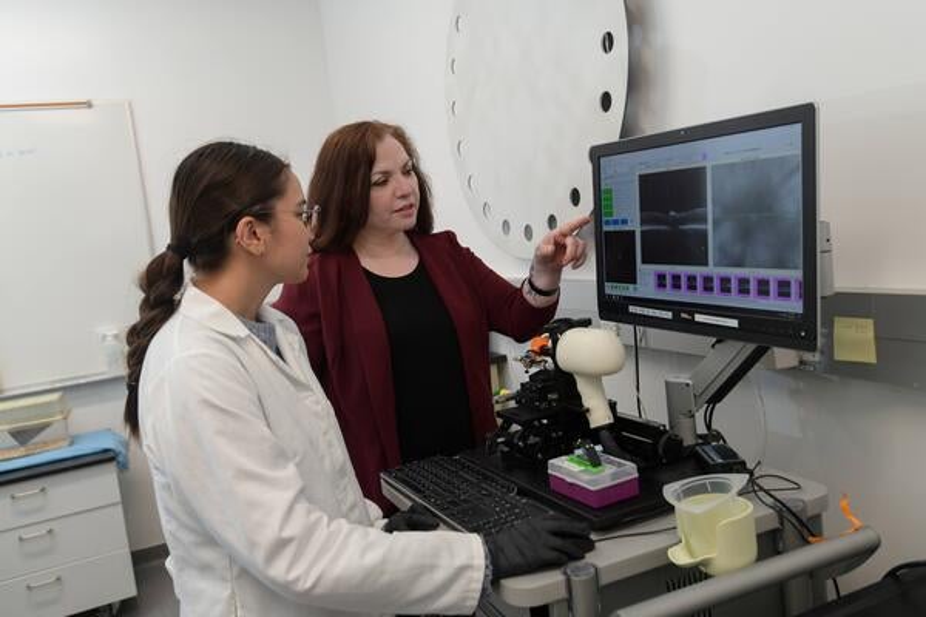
Point column 301, row 520 sits 6ft from the camera.
From the viewpoint of this photo, the monitor stand at column 707, row 384 is 7ft away.
The camera depth at the black glove at column 537, row 545 is 6ft.
The distance from the camera to the black keyboard at column 463, row 494 is 7ft.
In this image, the depth of the computer monitor at column 712, row 230 is roughly 7ft.
From where the picture was taken, point column 618, row 508 is about 6ft away.
The camera depth at the white dome shaped object at column 591, row 366 is 7ft.
Of point column 658, row 261 and point column 621, row 34, the one nearer the lens is point column 658, row 261.
